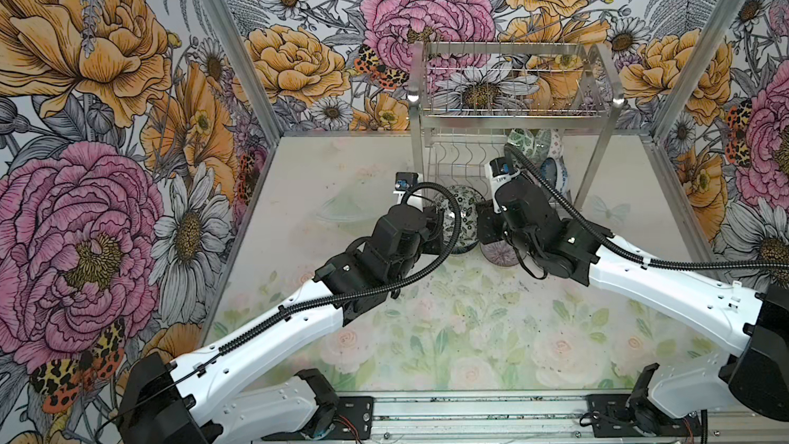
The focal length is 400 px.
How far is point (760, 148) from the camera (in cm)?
88.0
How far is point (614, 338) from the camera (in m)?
0.854
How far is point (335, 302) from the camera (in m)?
0.508
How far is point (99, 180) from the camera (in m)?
0.638
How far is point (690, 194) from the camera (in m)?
1.137
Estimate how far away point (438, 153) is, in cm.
114.4
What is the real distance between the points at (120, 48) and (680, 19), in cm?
118.7
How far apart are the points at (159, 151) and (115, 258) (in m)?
0.206
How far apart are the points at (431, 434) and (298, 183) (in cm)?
68.8
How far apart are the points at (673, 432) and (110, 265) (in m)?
1.018
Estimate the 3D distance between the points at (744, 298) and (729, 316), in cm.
3.2
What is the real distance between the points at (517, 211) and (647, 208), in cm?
65.5
